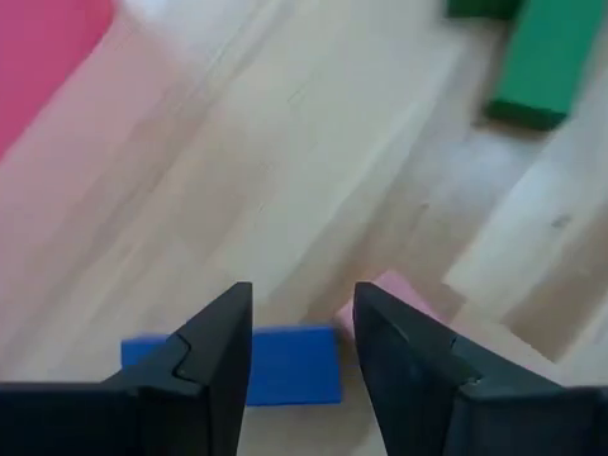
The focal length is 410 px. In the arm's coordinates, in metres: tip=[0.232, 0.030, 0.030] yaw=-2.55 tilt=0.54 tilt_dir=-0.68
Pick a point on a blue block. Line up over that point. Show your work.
Blue block: pixel (294, 361)
Going straight down, the gripper lands at: (318, 301)
Gap right in the picture: about -0.006 m
Gap up in the picture: about -0.019 m
Picture right, in the arm's axes = (cos(yaw), sin(yaw)) = (cos(-2.55), sin(-2.55)) = (-0.830, -0.558)
Picture up, in the arm's axes = (-sin(yaw), cos(yaw)) = (0.558, -0.830)
Move = gap right * picture right + gap up * picture up = -0.006 * (-0.830, -0.558) + (-0.019) * (0.558, -0.830) = (-0.006, 0.019) m
Goal = tip + move = (0.232, 0.030) + (-0.006, 0.019) = (0.226, 0.049) m
Distance to move = sqrt((-0.006)^2 + 0.019^2) = 0.01992 m
Lined up to begin with (within 0.02 m)? 0.01992 < 0.02, so yes
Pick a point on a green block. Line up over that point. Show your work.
Green block: pixel (559, 25)
Going straight down, the gripper lands at: (318, 301)
Gap right in the picture: about 0.082 m
Gap up in the picture: about 0.088 m
Picture right, in the arm's axes = (cos(yaw), sin(yaw)) = (cos(-2.55), sin(-2.55)) = (-0.830, -0.558)
Picture up, in the arm's axes = (-sin(yaw), cos(yaw)) = (0.558, -0.830)
Move = gap right * picture right + gap up * picture up = 0.082 * (-0.830, -0.558) + 0.088 * (0.558, -0.830) = (-0.019, -0.119) m
Goal = tip + move = (0.232, 0.030) + (-0.019, -0.119) = (0.213, -0.089) m
Distance to move = sqrt((-0.019)^2 + (-0.119)^2) = 0.121 m
Lined up to begin with (within 0.02 m)? 0.121 >= 0.02, so no
